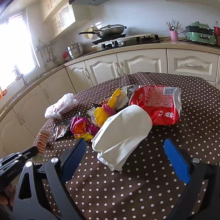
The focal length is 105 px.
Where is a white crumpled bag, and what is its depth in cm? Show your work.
Pixel: (123, 135)
Endpoints: (104, 122), (136, 147)
Apparent size = sqrt((136 - 104)^2 + (147 - 122)^2) = 41 px
Physical size: about 5.5 cm
Distance from the camera = focal length * physical size / apparent size = 105 * 5.5 / 41 = 14.1 cm
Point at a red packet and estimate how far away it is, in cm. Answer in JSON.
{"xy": [157, 105], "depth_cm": 18.0}
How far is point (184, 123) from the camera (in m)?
0.168
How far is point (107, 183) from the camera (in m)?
0.118
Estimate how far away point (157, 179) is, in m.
0.109
